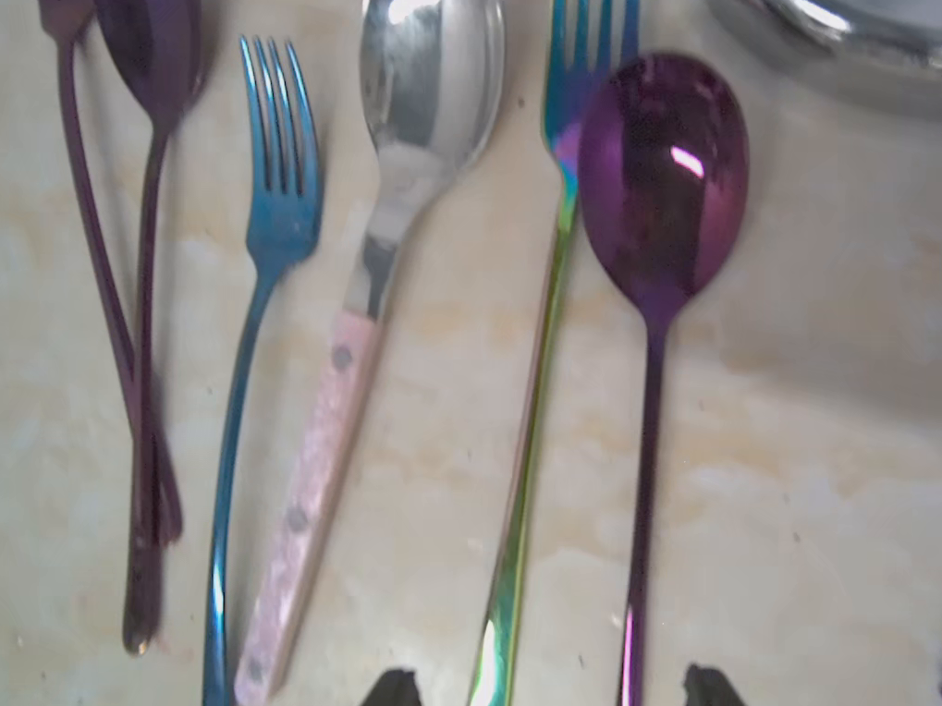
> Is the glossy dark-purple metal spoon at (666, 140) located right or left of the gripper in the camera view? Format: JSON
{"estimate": "right"}
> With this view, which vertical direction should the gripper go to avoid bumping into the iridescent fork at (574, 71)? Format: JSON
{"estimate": "down"}
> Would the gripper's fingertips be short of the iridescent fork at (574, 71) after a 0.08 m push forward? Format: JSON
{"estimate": true}
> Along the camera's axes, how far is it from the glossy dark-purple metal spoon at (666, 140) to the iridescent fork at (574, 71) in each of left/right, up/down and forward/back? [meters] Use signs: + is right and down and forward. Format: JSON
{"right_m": -0.020, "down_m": -0.024, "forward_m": 0.028}
